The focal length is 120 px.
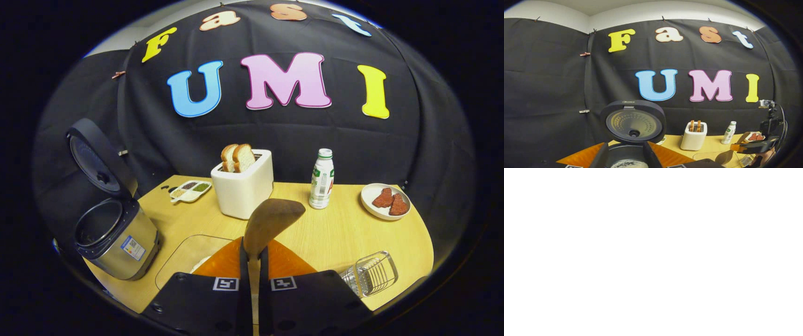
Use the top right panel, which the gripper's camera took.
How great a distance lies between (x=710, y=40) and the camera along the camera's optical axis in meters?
0.866

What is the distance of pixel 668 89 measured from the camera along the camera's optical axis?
93.0 centimetres

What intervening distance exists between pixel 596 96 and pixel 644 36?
809mm

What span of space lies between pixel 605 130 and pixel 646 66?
0.676m

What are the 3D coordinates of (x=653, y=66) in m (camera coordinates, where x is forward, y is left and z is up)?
(0.945, 0.001, 0.164)

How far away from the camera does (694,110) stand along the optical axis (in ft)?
2.926

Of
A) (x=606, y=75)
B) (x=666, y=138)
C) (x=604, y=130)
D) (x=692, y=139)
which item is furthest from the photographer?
(x=606, y=75)

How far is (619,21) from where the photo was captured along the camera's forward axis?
113.1 centimetres

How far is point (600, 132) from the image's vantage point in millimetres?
1052

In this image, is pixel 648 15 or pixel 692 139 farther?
pixel 648 15

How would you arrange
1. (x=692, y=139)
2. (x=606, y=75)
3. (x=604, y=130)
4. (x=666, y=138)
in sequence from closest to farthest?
(x=604, y=130), (x=692, y=139), (x=666, y=138), (x=606, y=75)

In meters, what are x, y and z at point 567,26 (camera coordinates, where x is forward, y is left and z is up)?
(0.824, 0.817, 0.727)

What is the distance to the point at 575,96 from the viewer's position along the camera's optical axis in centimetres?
92.8

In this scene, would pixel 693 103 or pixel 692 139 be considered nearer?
pixel 692 139

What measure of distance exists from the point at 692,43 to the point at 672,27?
228 mm

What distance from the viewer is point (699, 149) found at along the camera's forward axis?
0.564 metres

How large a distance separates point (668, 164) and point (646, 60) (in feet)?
3.055

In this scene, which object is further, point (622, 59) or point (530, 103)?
point (622, 59)

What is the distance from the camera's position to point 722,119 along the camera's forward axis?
0.817m

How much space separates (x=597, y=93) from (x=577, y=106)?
0.257m

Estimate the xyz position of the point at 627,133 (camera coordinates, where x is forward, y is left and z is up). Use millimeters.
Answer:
(433, 100, -233)

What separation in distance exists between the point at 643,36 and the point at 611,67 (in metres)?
0.441

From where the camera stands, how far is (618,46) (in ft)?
3.358
